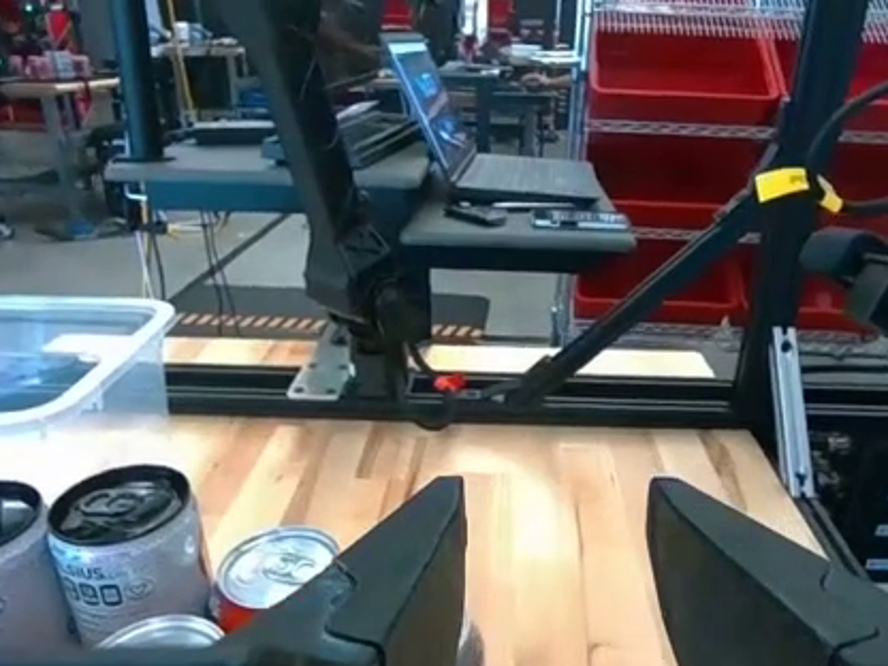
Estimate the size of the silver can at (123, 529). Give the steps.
Real span ≈ 6.5 cm
Edges: (107, 473), (149, 617)
Span in the image = sqrt((149 - 107)^2 + (617 - 473)^2) = 150 px
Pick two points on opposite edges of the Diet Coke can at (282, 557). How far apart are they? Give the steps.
Real span ≈ 5.6 cm
Edges: (211, 605), (321, 532)
Span in the image = sqrt((321 - 211)^2 + (605 - 532)^2) = 132 px
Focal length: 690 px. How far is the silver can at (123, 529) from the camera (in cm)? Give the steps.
Distance = focal length * real span / span in the image = 690 * 6.5 / 150 = 29.9 cm
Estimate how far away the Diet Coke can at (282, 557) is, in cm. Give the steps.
Distance = focal length * real span / span in the image = 690 * 5.6 / 132 = 29.3 cm
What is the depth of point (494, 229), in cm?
108.4
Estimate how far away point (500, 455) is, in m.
0.613
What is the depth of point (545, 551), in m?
0.499
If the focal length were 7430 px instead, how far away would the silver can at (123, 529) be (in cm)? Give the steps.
Distance = focal length * real span / span in the image = 7430 * 6.5 / 150 = 322.0 cm
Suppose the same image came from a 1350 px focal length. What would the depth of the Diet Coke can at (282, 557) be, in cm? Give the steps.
Distance = focal length * real span / span in the image = 1350 * 5.6 / 132 = 57.3 cm
